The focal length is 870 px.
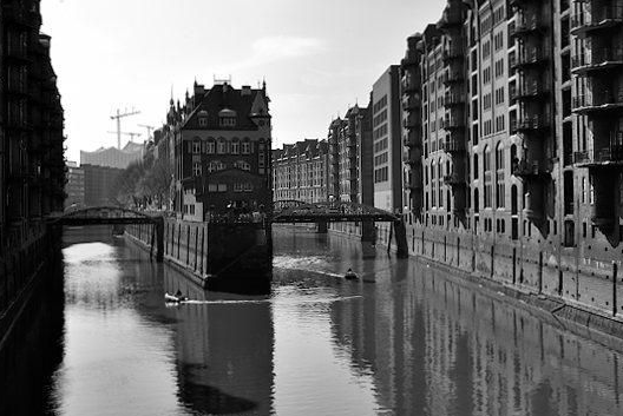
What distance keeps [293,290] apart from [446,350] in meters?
28.6

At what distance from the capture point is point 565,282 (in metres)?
52.4

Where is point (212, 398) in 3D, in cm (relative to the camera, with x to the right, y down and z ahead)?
(-378, 733, 3368)

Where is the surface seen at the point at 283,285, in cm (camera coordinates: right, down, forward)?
(-237, 665, 7483)

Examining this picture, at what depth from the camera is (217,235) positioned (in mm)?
73024

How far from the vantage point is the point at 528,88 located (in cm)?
6597

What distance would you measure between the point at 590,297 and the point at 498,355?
27.3ft

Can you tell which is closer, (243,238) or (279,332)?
(279,332)

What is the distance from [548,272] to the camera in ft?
186

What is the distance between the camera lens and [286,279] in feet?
262

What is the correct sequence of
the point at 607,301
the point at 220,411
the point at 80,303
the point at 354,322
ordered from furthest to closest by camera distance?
the point at 80,303
the point at 354,322
the point at 607,301
the point at 220,411

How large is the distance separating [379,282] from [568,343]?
34.5 meters

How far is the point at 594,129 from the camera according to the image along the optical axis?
52983 mm

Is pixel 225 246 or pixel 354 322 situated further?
pixel 225 246

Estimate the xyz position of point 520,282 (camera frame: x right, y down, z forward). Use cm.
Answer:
(1437, 509, 5997)

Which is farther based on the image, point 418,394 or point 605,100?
point 605,100

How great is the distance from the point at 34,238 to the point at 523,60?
44.8 metres

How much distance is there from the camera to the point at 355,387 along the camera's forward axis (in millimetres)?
35454

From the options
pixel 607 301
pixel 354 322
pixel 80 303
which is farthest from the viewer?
pixel 80 303

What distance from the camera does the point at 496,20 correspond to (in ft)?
253

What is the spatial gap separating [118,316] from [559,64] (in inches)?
1404

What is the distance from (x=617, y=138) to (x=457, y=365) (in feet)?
67.4

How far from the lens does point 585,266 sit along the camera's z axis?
52517 mm
